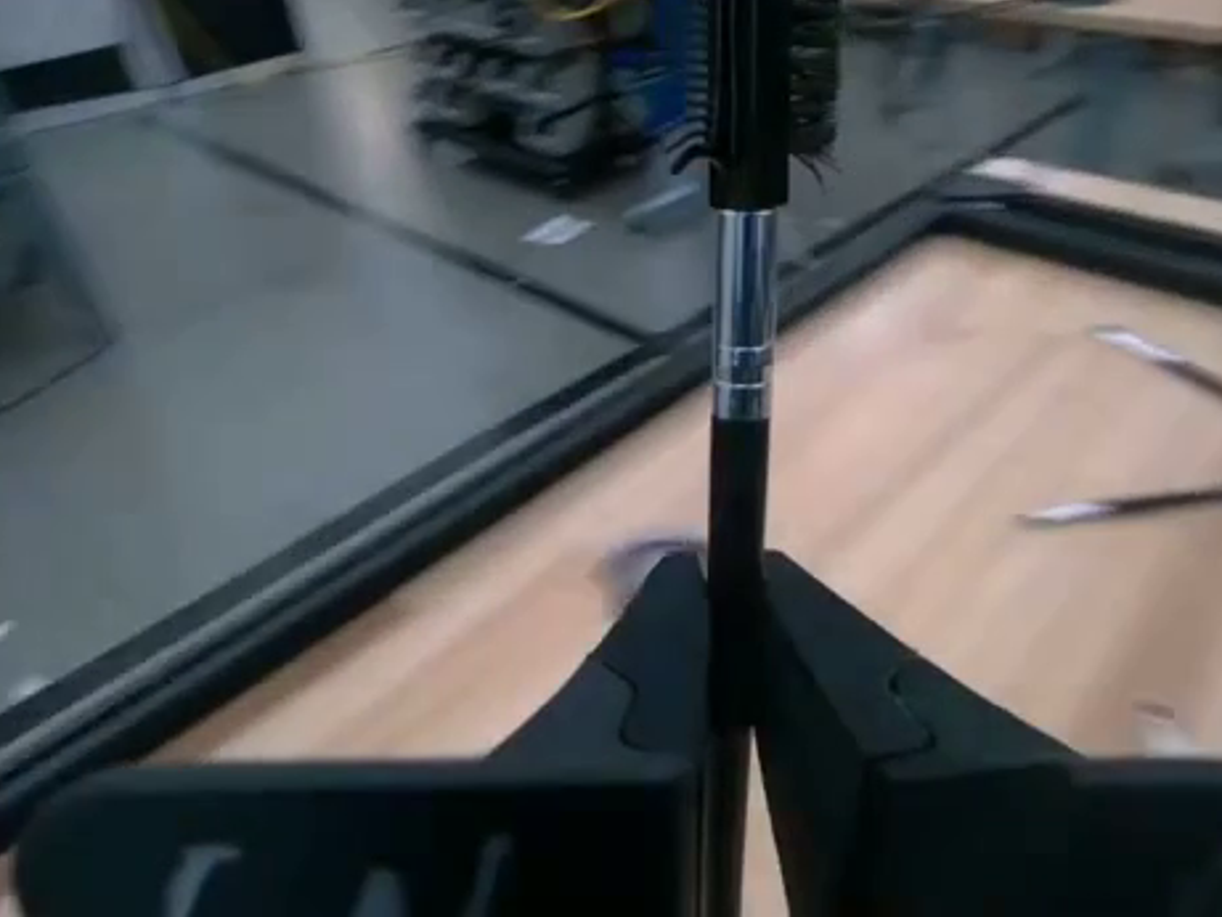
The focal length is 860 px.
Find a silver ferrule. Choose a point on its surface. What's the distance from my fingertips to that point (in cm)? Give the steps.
Where the fingertips would meet: at (730, 597), depth ≈ 11.0 cm
Silver ferrule: at (746, 226), depth ≈ 8.3 cm
Ahead = object depth - fingertip depth = 8.3 - 11.0 = -2.7 cm
Right of the fingertips ≈ -0.1 cm
Down from the fingertips ≈ -4.0 cm
Total distance = √(ahead² + right² + down²) = √((-2.7)² + (-0.1)² + (-4.0)²) = 4.8 cm
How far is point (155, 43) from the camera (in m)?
3.863
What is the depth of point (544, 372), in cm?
211.8
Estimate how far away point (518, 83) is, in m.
2.827
